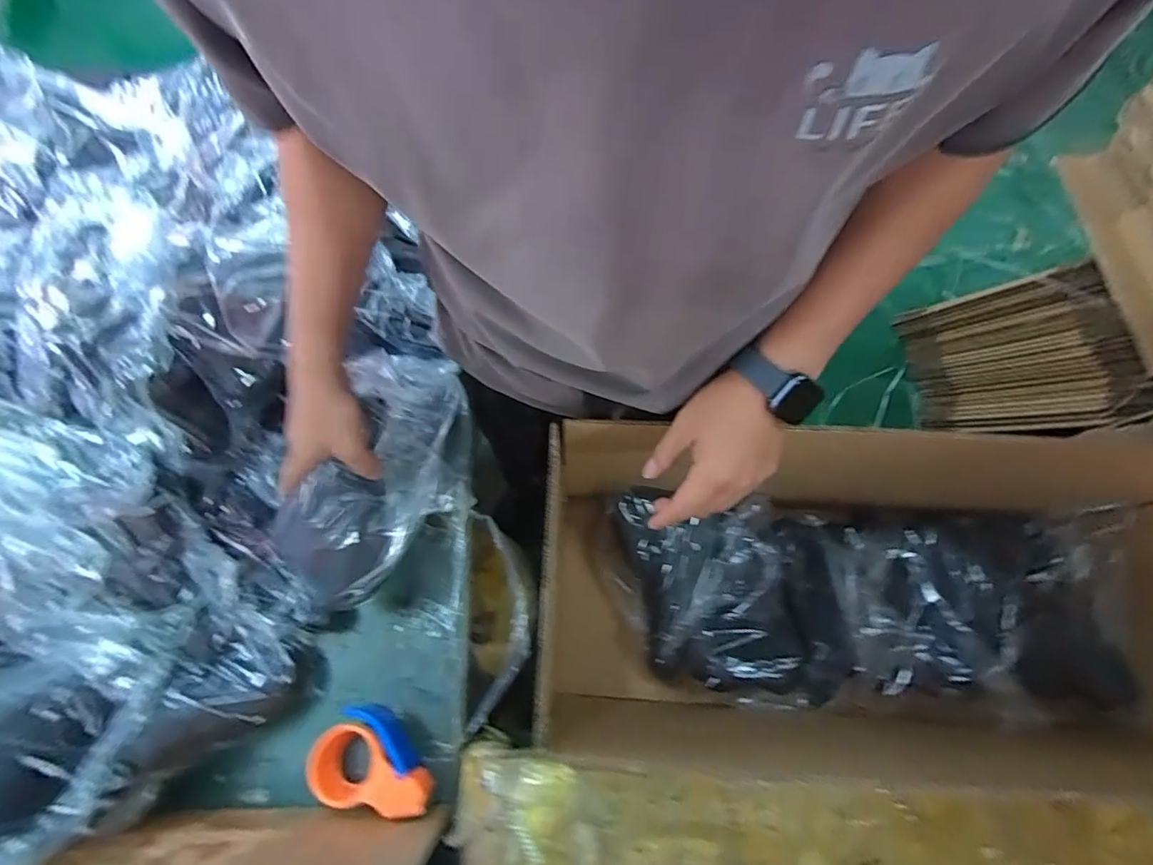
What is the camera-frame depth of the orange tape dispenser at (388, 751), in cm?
60.2
